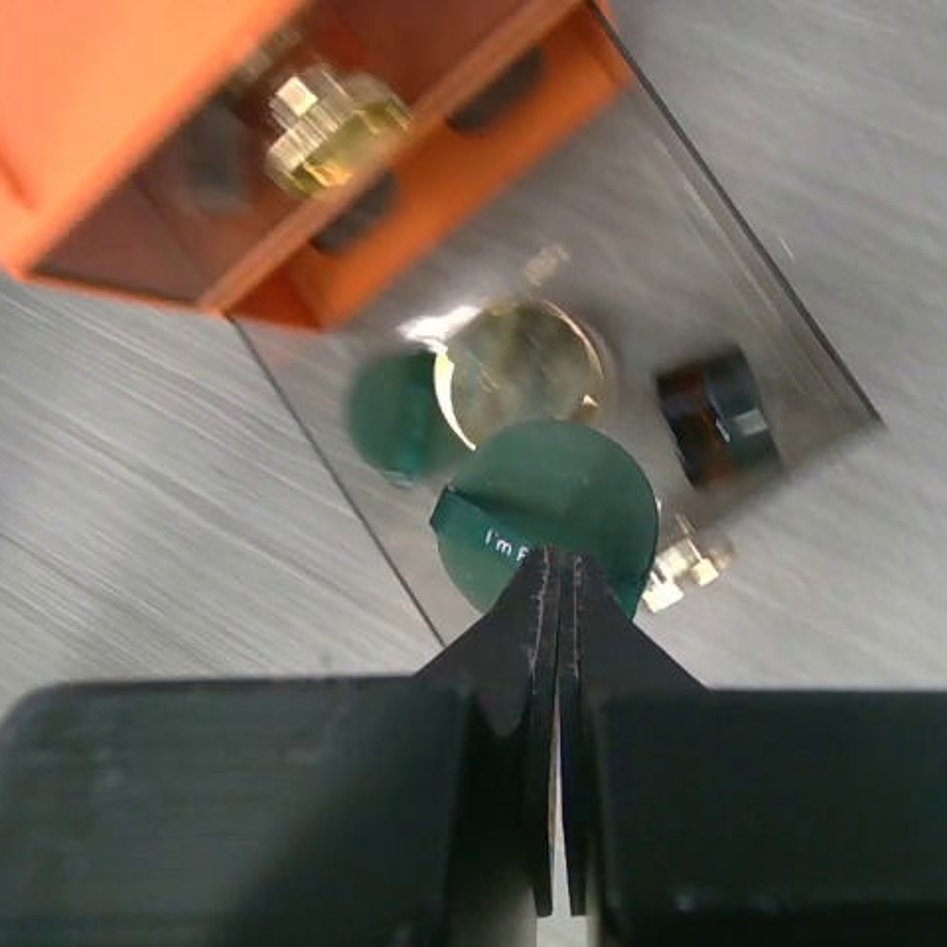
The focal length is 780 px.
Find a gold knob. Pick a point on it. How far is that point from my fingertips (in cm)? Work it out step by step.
Where the fingertips would meet: pixel (562, 566), depth ≈ 14.9 cm
Gold knob: pixel (334, 119), depth ≈ 19.3 cm
Forward = object depth − fingertip depth = 19.3 − 14.9 = 4.4 cm
Right of the fingertips ≈ -5.8 cm
Down from the fingertips ≈ -10.7 cm
Total distance = √(forward² + right² + down²) = √(4.4² + (-5.8)² + (-10.7)²) = 12.9 cm
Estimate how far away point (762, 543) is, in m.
0.294
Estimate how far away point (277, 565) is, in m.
0.341
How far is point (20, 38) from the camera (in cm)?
18.7
